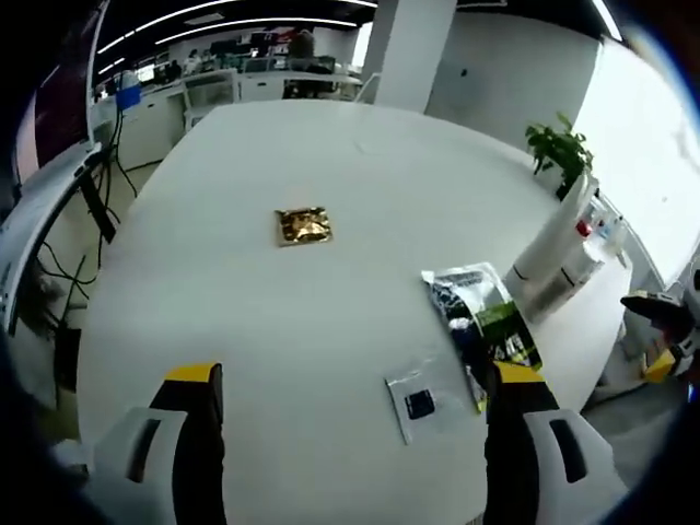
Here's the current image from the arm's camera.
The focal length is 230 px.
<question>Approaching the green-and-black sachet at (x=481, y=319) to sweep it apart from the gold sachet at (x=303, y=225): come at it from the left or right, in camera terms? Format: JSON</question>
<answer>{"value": "left"}</answer>
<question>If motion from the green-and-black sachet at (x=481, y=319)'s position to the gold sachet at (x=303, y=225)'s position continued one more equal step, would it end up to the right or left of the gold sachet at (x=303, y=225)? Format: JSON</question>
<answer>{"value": "left"}</answer>
